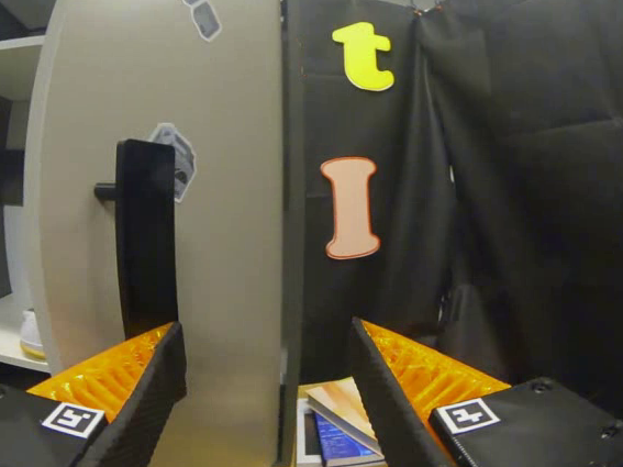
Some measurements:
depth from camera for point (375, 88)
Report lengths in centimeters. Its depth is about 99.1 cm.
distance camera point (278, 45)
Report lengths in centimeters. I'd say 33.8 cm.
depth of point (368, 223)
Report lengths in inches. Estimated at 40.1 in.
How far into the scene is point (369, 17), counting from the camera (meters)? Estimated at 0.974 m.
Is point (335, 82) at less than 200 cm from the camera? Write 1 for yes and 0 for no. 1
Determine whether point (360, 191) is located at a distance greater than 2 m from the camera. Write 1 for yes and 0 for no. 0
